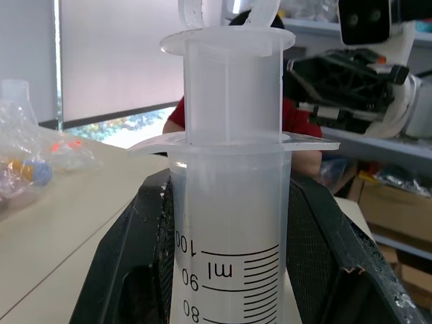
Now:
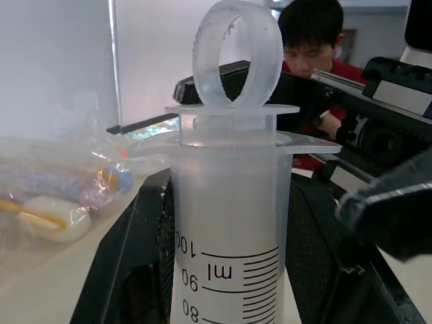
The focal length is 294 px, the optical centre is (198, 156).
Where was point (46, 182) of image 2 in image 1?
out of view
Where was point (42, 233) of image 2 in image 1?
out of view
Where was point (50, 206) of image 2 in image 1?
out of view
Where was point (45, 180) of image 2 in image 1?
out of view
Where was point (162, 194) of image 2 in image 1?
on the gripper
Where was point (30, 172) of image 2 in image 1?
out of view
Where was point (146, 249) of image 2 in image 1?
on the gripper
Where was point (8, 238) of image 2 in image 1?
out of view
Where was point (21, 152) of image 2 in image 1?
out of view
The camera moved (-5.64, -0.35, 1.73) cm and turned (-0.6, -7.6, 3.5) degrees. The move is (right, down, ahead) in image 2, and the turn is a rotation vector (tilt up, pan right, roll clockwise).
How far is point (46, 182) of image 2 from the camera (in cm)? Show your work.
Match in image 1: out of view, so can't triangulate
Estimated depth ≈ 34.1 cm
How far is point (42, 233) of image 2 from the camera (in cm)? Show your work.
Match in image 1: out of view, so can't triangulate
Estimated depth ≈ 30.3 cm
